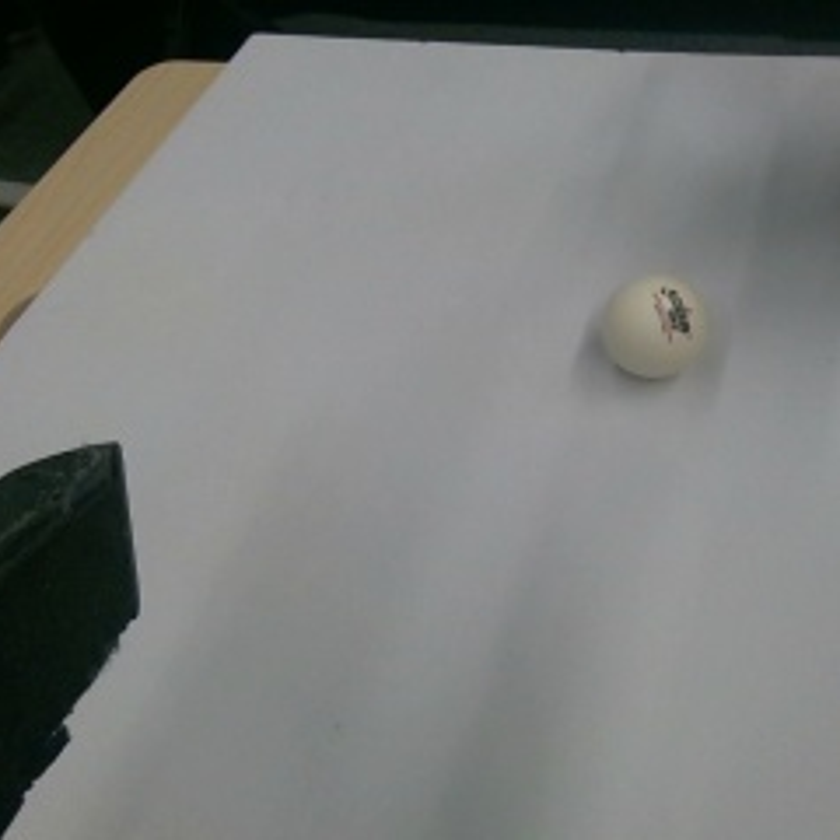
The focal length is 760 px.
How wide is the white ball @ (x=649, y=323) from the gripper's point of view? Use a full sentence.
For the white ball @ (x=649, y=323), the width is 0.038 m.
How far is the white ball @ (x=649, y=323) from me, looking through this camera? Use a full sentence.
The z-distance from the camera to the white ball @ (x=649, y=323) is 0.277 m.
